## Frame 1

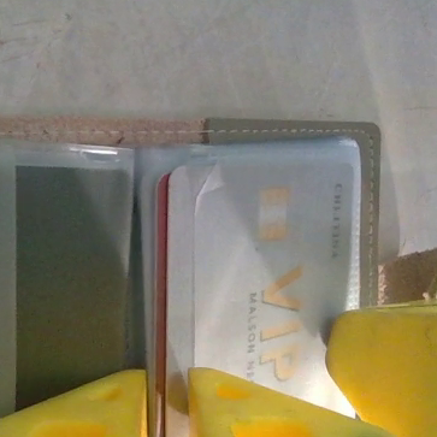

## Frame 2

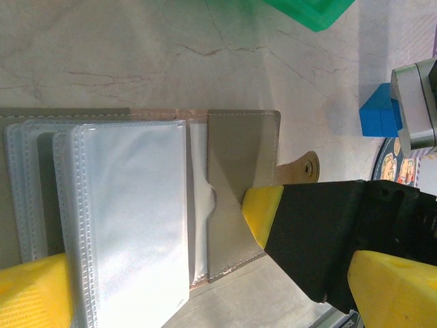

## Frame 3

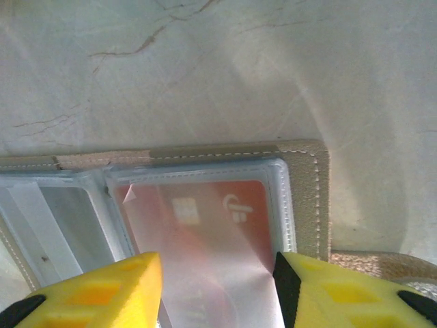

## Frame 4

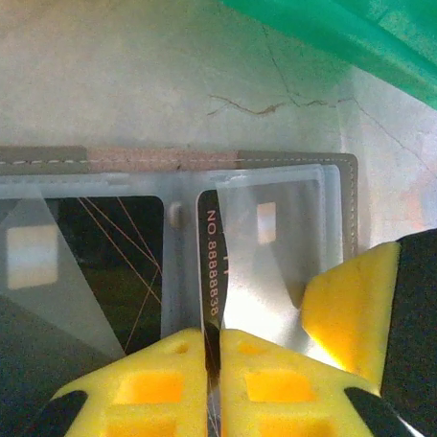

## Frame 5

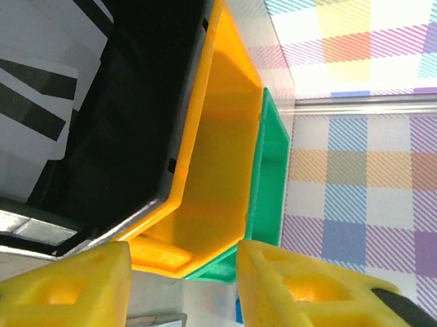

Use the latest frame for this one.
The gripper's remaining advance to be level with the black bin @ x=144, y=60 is 13 cm.
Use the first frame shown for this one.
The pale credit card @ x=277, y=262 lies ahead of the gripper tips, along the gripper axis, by 2 cm.
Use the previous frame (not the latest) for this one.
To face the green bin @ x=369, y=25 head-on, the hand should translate 3 cm right and 7 cm up.
